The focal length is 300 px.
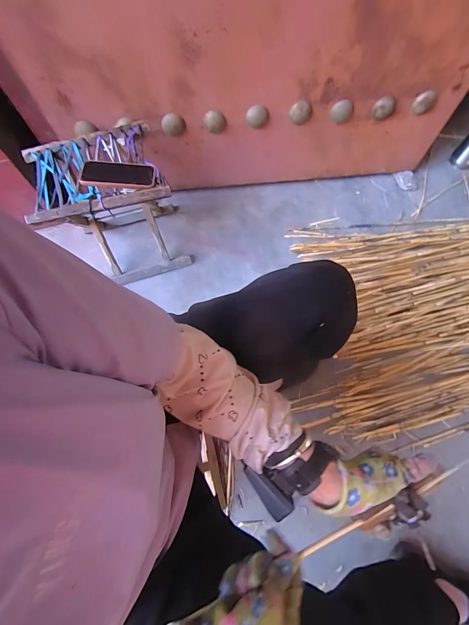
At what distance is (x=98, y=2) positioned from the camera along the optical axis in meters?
0.606

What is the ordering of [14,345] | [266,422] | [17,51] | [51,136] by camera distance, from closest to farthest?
[14,345], [266,422], [17,51], [51,136]

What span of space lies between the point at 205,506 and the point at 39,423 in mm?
393

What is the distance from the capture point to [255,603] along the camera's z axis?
276mm

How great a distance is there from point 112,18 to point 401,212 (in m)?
0.973

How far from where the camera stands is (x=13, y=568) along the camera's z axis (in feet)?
0.512

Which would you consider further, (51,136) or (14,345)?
(51,136)

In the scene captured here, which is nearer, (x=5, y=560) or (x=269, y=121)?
(x=5, y=560)

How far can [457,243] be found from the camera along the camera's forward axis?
889mm

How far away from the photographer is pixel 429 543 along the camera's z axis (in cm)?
66.8

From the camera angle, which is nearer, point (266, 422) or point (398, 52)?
point (266, 422)

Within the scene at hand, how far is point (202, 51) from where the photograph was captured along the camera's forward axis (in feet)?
2.259

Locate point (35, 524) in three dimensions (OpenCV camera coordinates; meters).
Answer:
(-0.110, 0.117, 0.164)

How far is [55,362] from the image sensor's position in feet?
0.582

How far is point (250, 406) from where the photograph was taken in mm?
318

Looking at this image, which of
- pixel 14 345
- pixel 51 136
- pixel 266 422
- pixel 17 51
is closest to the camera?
pixel 14 345

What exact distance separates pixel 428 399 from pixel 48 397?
0.887 metres

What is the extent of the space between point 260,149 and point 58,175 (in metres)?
0.576

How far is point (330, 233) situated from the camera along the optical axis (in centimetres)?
99.9

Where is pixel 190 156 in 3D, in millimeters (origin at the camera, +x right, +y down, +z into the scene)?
(-139, -492, 933)

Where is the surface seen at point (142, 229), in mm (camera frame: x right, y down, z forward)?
(-314, -285, 1013)

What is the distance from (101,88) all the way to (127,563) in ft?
3.127

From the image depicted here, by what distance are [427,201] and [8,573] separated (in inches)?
50.90
